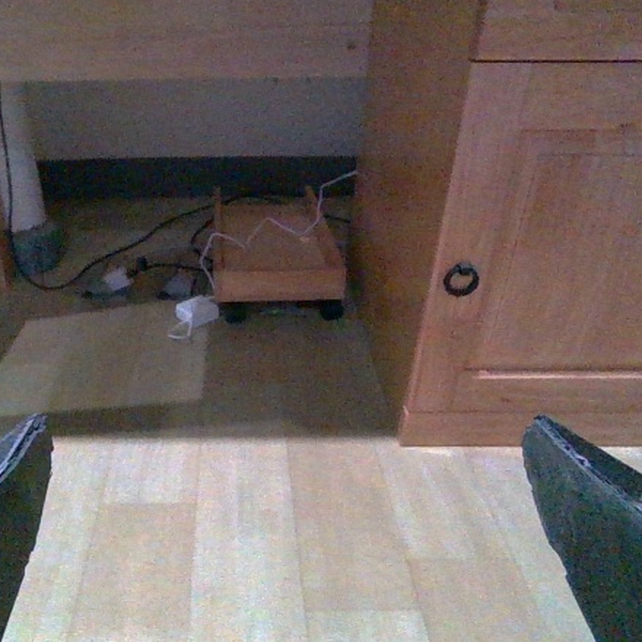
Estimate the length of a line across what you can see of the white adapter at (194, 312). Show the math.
True span ≈ 8.1 cm
Edge pixels: (178, 319), (216, 303)
Span in the image = √((216 − 178)² + (319 − 303)²) = 41 px
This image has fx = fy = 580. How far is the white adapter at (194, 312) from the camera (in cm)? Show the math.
Depth = focal length × true span ÷ span in the image = 580 × 8.1 ÷ 41 = 114.6 cm
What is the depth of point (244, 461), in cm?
83.5
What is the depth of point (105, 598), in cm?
65.7
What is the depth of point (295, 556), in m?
0.700
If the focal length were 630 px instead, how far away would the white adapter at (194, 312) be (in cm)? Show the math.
Depth = focal length × true span ÷ span in the image = 630 × 8.1 ÷ 41 = 124.5 cm
